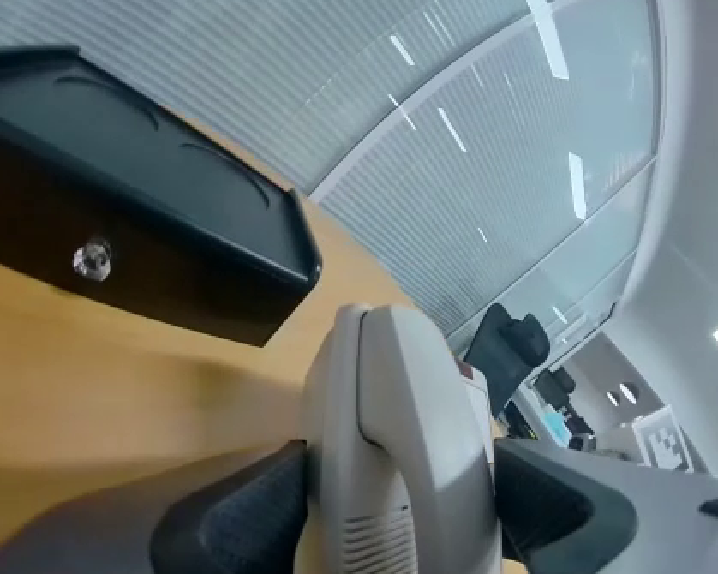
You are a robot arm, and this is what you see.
Please estimate how far point (297, 321) lies from point (179, 249). Report lengths in cm. Roughly is fine.
14 cm
Work out how far point (297, 321) is from the camera's viewpoint. Report lengths in cm. Roughly is fine.
25 cm
does the camera sit more than 18 cm from point (180, 273)
no
Quick one: depth of point (562, 355) in cm? Roughly is fine.
301 cm
Is distance camera to point (489, 197) smaller than 37 cm?
no
What's the camera depth reading for point (179, 249) in cm? Roughly is fine.
12 cm
From the camera, how far is point (309, 307) in cm? Roughly is fine.
29 cm
Need depth of point (496, 400) from the camera. Report lengths in cm. Roughly is fine.
106 cm
